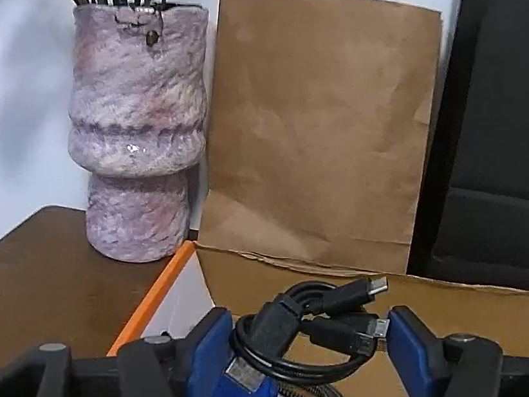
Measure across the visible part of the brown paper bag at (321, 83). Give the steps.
Actual span ≈ 20.4 cm
Endpoints: (215, 69), (431, 98)
Apparent span = √((431 − 215)² + (98 − 69)²) = 218 px
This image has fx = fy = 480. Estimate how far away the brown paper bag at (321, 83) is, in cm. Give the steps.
Depth = focal length × actual span ÷ apparent span = 480 × 20.4 ÷ 218 = 44.9 cm
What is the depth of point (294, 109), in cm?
42.7
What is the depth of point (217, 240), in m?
0.471
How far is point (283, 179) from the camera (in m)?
0.446
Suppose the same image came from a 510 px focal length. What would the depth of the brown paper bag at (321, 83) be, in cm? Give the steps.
Depth = focal length × actual span ÷ apparent span = 510 × 20.4 ÷ 218 = 47.7 cm
